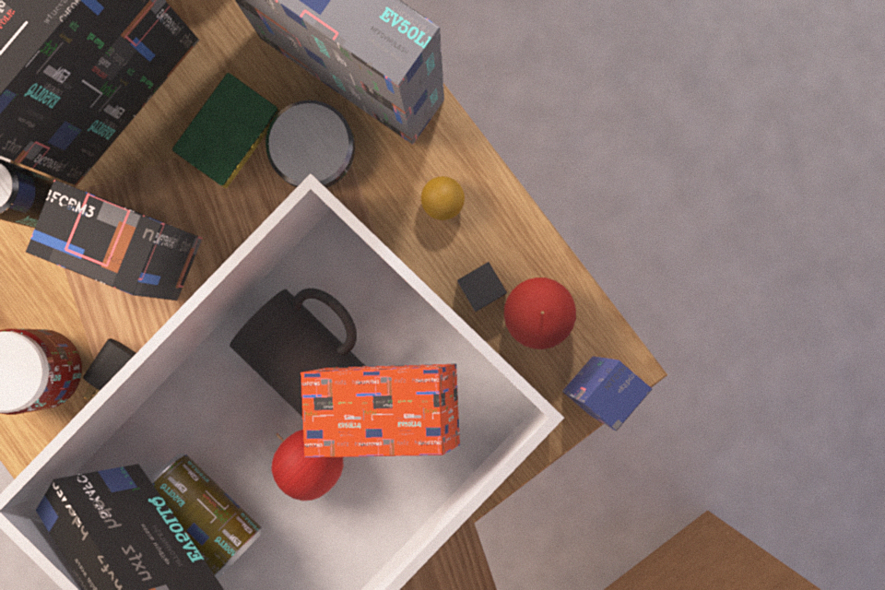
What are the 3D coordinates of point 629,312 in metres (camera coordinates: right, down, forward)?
(0.306, 0.030, 2.040)

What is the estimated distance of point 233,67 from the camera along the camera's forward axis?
1.239 m

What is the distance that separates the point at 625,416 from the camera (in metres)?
1.018

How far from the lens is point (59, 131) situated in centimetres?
110.0

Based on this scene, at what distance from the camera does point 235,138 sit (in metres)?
1.210

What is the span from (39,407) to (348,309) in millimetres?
305

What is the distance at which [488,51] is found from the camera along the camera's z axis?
205.7 cm

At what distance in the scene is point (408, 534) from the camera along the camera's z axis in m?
1.218

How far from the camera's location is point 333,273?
1.227 metres

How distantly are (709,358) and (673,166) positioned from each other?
12.62 inches

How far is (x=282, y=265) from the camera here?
48.36 inches

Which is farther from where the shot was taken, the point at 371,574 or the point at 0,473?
the point at 0,473

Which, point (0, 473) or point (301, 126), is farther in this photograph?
point (0, 473)

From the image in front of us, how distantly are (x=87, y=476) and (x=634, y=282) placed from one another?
1.148 metres

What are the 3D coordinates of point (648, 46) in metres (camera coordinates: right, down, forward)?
(0.341, -0.411, 2.054)

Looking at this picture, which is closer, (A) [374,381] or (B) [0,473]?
(A) [374,381]

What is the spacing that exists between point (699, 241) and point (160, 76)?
1.088 meters
